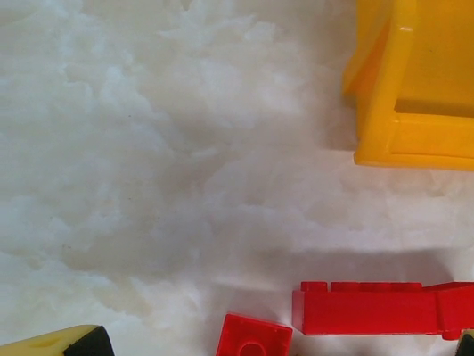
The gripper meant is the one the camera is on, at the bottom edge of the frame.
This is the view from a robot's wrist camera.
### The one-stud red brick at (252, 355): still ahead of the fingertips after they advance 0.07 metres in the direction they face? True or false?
false

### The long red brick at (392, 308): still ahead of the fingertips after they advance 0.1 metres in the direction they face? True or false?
false

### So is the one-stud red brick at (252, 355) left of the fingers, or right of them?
left

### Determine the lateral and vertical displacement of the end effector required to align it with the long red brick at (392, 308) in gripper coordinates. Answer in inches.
right by 2.0 inches and down by 1.5 inches

